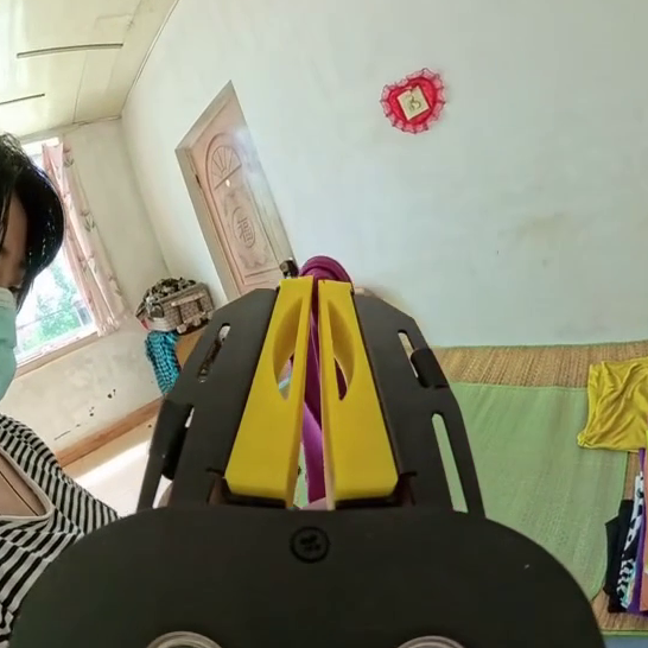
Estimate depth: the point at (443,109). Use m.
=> 0.99 m
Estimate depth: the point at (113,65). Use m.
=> 1.93 m
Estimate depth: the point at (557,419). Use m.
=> 0.79 m
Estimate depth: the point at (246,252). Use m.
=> 2.31 m
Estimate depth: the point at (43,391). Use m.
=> 2.40 m
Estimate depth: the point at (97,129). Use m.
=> 2.64 m
